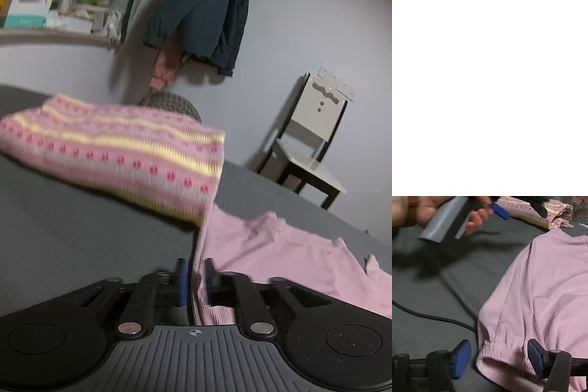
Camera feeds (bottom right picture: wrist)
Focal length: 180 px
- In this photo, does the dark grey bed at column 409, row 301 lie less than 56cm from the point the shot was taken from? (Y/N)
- Y
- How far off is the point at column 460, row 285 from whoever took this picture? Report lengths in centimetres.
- About 27.2cm
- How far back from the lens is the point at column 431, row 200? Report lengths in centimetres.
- About 20.8cm
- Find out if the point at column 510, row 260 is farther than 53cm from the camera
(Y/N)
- N
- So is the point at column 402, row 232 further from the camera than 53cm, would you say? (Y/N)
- N
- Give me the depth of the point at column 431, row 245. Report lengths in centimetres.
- About 35.9cm
